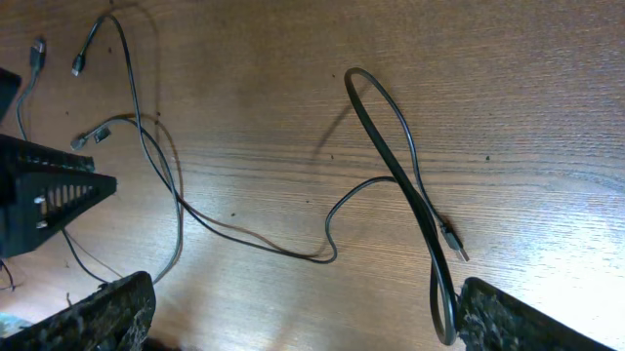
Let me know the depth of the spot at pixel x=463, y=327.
9 centimeters
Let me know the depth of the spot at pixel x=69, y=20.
36 centimeters
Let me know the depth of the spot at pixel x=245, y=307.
41 centimeters
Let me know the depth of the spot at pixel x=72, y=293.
59 centimeters
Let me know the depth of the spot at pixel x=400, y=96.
25 centimeters
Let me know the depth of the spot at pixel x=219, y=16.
28 centimeters
